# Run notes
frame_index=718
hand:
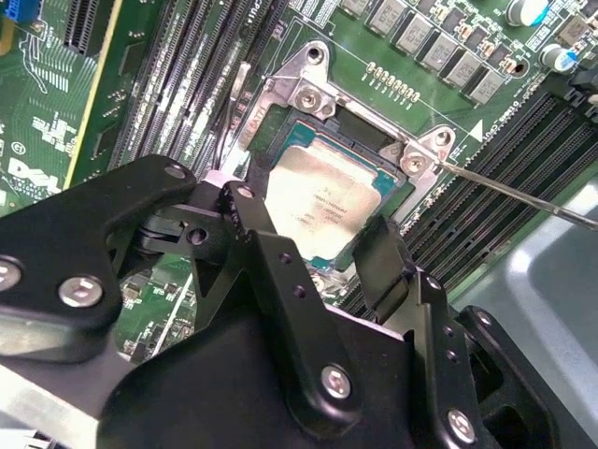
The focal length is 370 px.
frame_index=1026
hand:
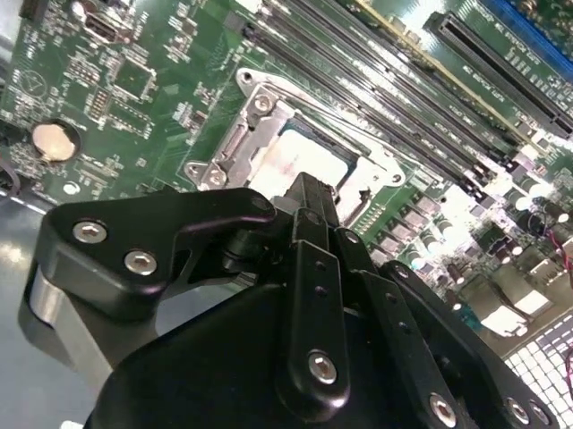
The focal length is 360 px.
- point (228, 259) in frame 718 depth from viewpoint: 9.9 cm
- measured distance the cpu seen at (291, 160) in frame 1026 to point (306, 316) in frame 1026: 11.8 cm
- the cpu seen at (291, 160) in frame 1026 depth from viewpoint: 18.1 cm
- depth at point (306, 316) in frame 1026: 7.3 cm
